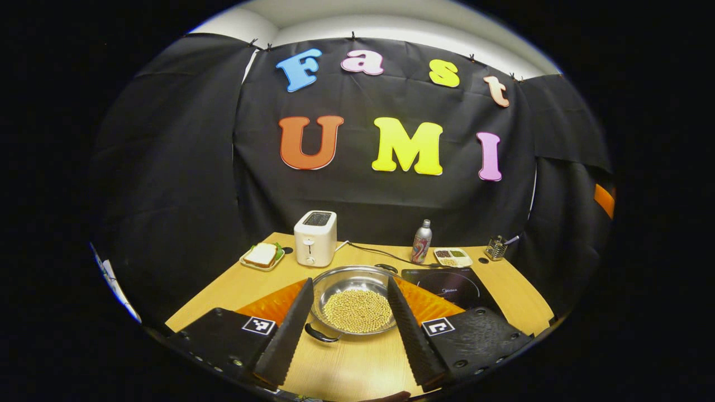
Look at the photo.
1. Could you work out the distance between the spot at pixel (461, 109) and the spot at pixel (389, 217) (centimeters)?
74.9cm
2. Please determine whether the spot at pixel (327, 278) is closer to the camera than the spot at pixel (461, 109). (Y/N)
Y
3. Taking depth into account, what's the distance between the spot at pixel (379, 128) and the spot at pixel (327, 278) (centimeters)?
70.9cm
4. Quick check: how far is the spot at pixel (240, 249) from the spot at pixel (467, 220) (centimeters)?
118.6cm
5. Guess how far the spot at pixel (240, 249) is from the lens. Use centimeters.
74.9cm
